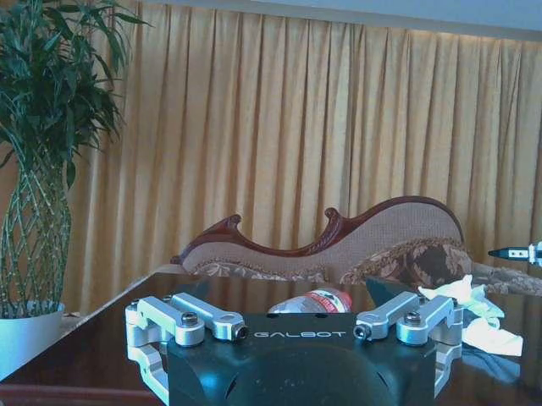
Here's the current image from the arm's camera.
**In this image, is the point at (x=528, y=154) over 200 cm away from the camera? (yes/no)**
Yes

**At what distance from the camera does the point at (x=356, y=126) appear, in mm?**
Roughly 2512 mm

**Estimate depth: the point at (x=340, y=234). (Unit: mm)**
Roughly 1971 mm

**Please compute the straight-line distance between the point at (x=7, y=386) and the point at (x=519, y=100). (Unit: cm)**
Roughly 334.6 cm

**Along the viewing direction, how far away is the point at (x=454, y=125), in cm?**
Roughly 258.5 cm

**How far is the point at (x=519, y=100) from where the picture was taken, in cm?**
Roughly 261.7 cm

